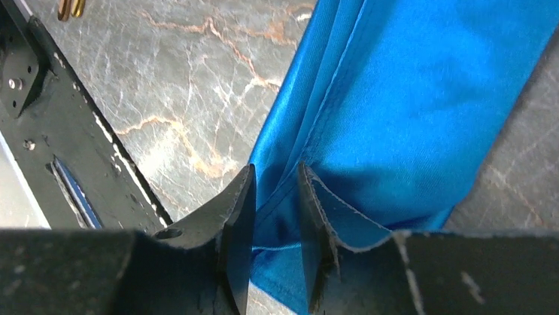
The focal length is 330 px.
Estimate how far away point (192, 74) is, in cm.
19.7
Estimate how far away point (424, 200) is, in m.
0.13
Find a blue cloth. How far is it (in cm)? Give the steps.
Location: (432, 24)
Edges: (296, 52), (485, 154)
Span in the image = √((485 - 296)² + (154 - 52)²) = 215 px
Physical span ≈ 8.7 cm
Depth = focal length · physical span / span in the image = 330 · 8.7 / 215 = 13.4 cm
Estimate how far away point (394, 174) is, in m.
0.14
